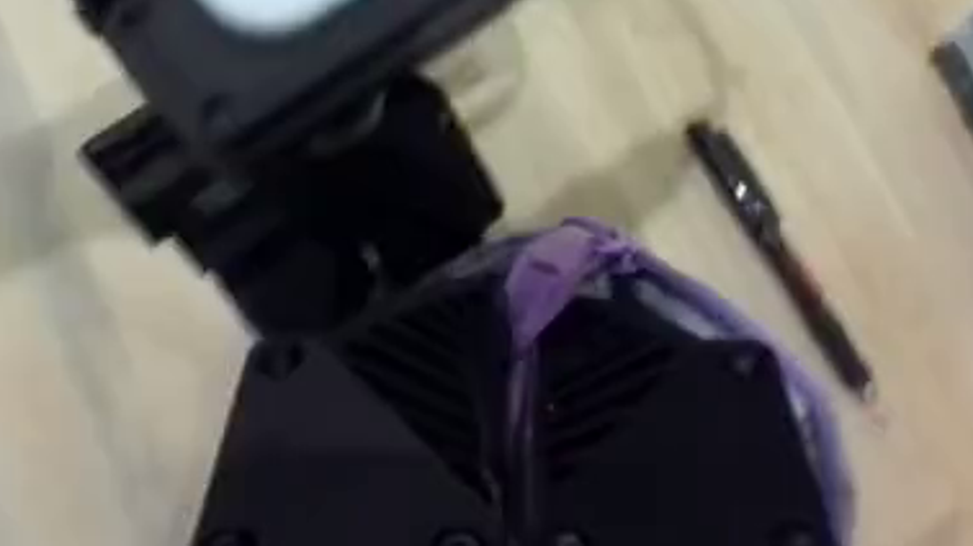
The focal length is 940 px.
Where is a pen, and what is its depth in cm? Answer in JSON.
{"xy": [729, 171], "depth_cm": 39.7}
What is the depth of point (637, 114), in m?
0.410
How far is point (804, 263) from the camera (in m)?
0.389
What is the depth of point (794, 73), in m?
0.417
